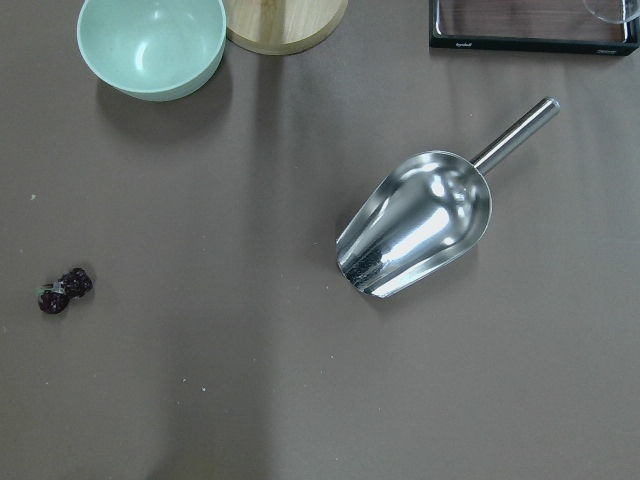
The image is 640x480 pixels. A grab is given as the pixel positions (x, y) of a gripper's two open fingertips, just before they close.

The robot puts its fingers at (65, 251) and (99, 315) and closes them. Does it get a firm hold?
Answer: Yes

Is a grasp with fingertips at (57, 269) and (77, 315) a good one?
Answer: Yes

